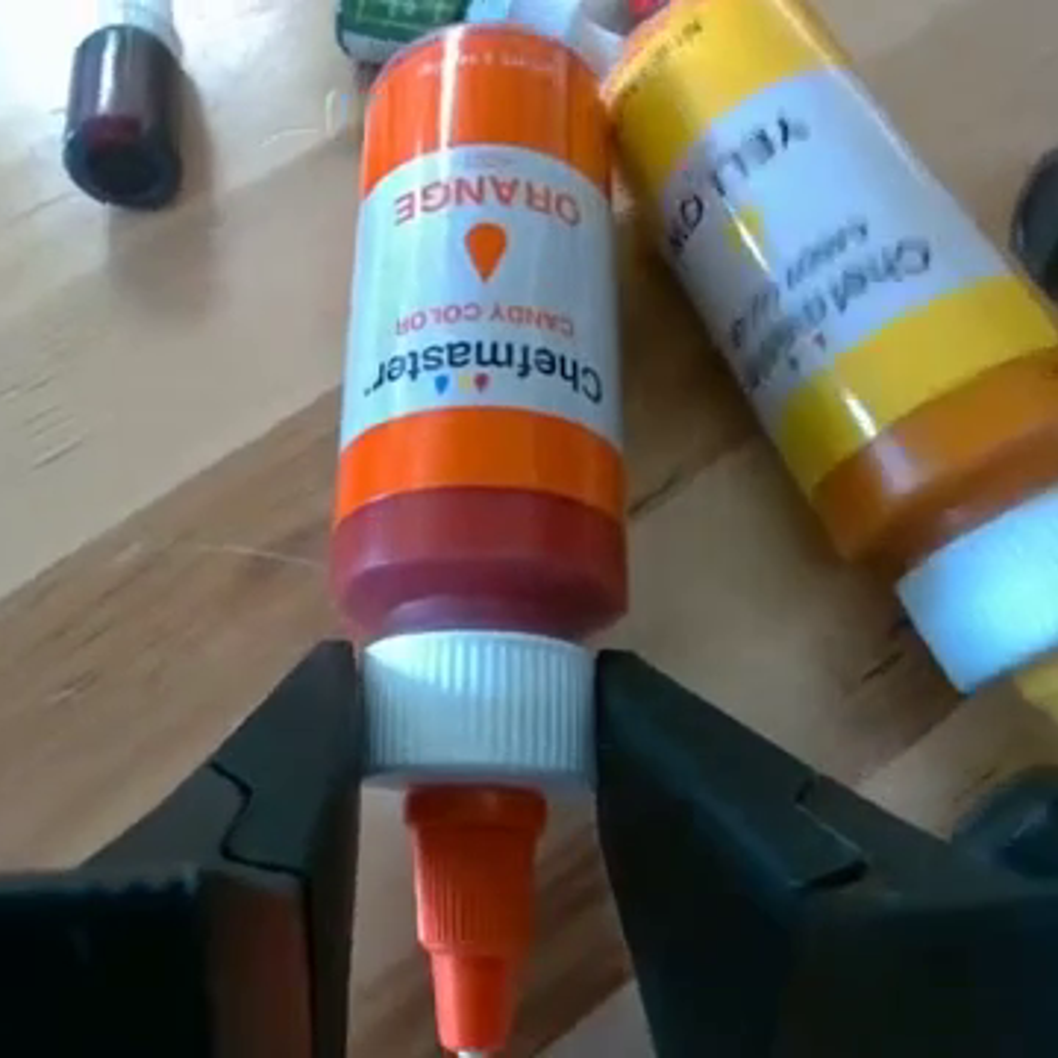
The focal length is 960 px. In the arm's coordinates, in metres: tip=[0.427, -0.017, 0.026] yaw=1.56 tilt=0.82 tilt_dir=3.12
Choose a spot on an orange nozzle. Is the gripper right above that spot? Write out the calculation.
Orange nozzle: pixel (477, 883)
Going straight down, the gripper lands at: (505, 702)
Offset right in the image ≈ -0.004 m
Offset up in the image ≈ -0.020 m
Image right, in the arm's axes = (cos(yaw), sin(yaw)) = (cos(1.56), sin(1.56)) = (0.011, 1.000)
Image up, in the arm's axes = (-sin(yaw), cos(yaw)) = (-1.000, 0.011)
Move = offset right · image right + offset up · image up = -0.004 · (0.011, 1.000) + (-0.020) · (-1.000, 0.011) = (0.020, -0.004) m
Target = tip + move = (0.427, -0.017) + (0.020, -0.004) = (0.447, -0.021) m
Length of the move = √(0.020² + (-0.004)²) = 0.02040 m
Lined up (within 0.02 m)? 0.02040 ≥ 0.02, so no
